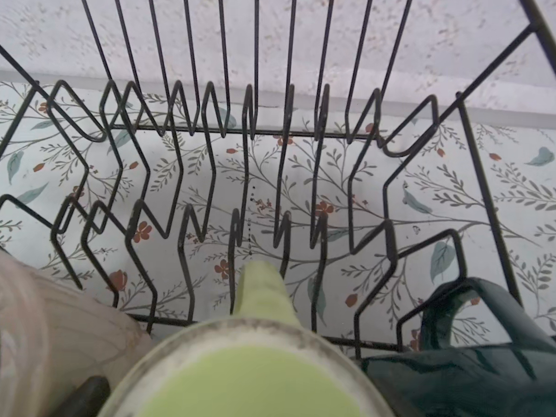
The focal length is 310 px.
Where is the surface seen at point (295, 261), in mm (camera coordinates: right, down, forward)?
(12, 37, 234)

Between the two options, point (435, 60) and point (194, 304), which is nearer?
point (194, 304)

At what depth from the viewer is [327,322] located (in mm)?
216

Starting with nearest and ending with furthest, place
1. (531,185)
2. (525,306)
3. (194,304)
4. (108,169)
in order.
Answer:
(194,304) → (525,306) → (108,169) → (531,185)

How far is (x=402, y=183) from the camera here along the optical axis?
0.273m

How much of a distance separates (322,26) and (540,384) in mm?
270

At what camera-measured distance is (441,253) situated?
247 mm

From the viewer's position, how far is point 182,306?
0.691ft

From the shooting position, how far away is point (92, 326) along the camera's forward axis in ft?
0.346

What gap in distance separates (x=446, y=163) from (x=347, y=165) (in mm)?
84

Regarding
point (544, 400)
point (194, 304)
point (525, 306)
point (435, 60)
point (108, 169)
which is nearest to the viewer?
point (544, 400)

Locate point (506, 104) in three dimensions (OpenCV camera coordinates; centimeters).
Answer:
(22.0, -9.5, 33.8)

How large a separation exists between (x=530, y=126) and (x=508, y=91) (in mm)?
45

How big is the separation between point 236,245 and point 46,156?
0.196 meters

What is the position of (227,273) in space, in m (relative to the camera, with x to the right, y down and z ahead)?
(-0.038, 0.045, 0.225)

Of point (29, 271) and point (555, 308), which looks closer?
point (29, 271)

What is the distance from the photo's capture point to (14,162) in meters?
0.256

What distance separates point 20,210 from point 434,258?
0.333 m

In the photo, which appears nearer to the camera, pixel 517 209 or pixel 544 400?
pixel 544 400

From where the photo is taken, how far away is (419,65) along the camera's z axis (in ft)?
1.046

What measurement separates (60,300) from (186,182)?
0.173 meters

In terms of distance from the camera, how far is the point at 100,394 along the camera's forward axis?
82 mm

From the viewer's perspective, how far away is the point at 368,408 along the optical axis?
2.31 inches
